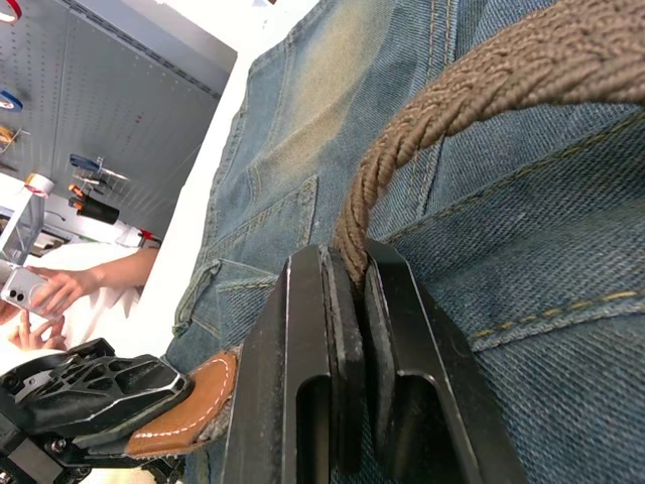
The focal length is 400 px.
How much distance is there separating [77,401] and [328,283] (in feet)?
0.455

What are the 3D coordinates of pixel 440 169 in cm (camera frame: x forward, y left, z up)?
(11.6, -3.5, 2.0)

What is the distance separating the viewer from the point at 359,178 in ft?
0.247

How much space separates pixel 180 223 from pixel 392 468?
54.7cm

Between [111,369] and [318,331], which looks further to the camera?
[111,369]

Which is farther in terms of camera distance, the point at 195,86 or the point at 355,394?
the point at 195,86

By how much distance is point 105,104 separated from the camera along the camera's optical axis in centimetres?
90.1

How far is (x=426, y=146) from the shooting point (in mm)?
70

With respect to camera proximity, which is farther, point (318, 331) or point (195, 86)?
point (195, 86)

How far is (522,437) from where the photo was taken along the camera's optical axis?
0.068 metres

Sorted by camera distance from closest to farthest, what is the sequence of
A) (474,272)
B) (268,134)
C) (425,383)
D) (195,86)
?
1. (425,383)
2. (474,272)
3. (268,134)
4. (195,86)

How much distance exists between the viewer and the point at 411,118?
70 mm

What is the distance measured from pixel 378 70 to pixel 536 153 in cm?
12.0

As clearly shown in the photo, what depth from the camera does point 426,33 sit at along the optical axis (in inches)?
6.53

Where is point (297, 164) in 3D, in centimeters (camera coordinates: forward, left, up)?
(22.7, 1.4, 4.2)

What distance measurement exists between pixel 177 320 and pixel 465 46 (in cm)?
20.5

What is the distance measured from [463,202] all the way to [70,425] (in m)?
0.165

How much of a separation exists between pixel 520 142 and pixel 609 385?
0.060 m

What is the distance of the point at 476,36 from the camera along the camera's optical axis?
13.7cm

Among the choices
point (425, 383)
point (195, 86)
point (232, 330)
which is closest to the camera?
point (425, 383)

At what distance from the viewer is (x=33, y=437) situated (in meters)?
0.157

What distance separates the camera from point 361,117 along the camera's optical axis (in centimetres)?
18.9

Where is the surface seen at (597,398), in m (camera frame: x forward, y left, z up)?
(0.062, -0.045, -0.026)
